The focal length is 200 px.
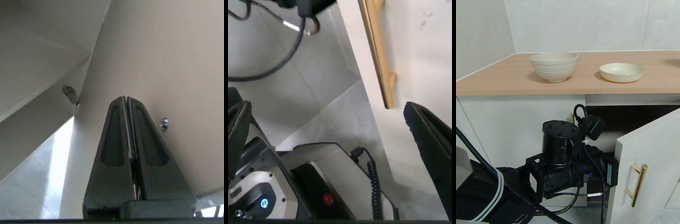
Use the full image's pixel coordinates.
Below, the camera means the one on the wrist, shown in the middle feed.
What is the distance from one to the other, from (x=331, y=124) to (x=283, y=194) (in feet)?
2.088

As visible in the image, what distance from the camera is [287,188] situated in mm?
410

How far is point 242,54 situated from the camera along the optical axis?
713 millimetres

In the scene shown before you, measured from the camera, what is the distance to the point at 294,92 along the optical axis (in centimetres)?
93.1

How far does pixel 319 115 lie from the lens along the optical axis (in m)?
1.076

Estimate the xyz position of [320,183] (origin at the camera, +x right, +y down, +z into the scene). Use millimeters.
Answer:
(-63, 229, 649)

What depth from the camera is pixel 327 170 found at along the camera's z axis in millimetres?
666

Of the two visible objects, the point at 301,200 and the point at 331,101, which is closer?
the point at 301,200

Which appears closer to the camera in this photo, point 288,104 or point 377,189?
point 377,189

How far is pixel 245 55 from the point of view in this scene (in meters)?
0.722

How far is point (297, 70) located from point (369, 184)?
552 mm

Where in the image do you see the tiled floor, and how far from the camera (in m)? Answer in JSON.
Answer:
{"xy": [303, 93], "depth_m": 0.962}

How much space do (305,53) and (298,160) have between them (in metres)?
0.455

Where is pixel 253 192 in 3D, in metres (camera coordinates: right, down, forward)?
(-0.186, 0.174, 0.415)

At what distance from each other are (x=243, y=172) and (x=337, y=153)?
1.045 ft

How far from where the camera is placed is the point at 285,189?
0.407 m

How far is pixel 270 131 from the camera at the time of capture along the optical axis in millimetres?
967
